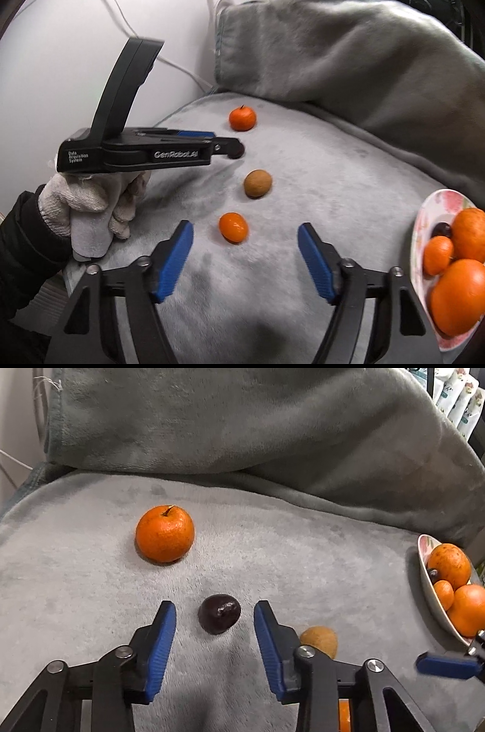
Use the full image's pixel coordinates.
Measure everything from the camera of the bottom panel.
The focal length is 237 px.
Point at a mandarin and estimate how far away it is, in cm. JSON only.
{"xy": [165, 534], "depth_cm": 14.7}
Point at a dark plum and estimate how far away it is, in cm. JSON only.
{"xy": [219, 614], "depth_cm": 13.1}
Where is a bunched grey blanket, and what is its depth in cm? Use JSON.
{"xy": [239, 390], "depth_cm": 16.6}
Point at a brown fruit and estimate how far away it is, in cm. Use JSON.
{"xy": [320, 640], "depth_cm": 12.4}
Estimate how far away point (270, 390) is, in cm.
16.4
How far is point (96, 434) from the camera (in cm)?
17.1
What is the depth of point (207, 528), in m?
0.192
